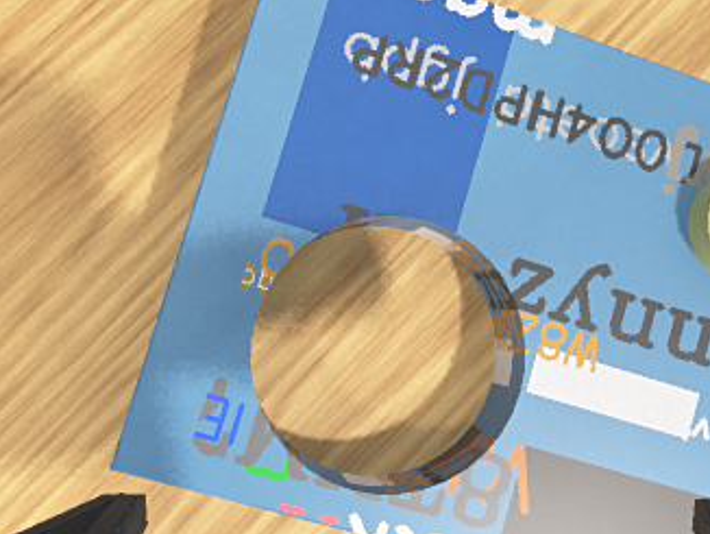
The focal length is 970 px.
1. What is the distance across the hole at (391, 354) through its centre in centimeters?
4.6
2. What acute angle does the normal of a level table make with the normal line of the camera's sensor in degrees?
8
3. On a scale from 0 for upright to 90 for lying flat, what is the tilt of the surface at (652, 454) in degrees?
90
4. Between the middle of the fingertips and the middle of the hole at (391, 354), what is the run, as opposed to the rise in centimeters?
1.7
